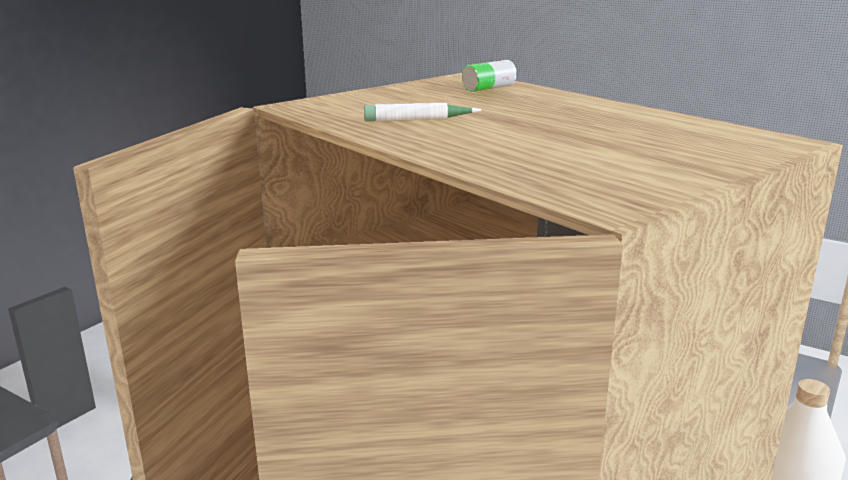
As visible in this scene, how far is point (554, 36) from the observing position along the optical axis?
135.83 inches

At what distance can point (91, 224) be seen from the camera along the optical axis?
536 millimetres

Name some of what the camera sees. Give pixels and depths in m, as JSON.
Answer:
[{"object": "battery", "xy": [488, 75], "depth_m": 0.741}]

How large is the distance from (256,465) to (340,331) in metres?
0.445

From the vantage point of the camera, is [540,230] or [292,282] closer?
[292,282]

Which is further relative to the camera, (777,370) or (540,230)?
(777,370)

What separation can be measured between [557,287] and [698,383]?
0.185 m

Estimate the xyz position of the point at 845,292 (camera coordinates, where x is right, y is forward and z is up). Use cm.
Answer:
(122.6, 219.9, -15.3)

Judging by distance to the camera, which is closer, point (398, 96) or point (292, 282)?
point (292, 282)

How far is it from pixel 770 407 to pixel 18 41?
3.096m

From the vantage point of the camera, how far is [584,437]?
43.7 cm

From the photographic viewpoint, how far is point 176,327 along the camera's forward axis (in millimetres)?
628

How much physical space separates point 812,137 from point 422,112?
2.845 metres

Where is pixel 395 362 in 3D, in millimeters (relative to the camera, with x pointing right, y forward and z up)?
(-15, 406, -66)

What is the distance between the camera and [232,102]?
154.19 inches

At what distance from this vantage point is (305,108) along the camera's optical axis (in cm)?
68.5

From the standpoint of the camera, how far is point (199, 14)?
11.895ft

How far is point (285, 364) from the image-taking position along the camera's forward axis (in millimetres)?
401
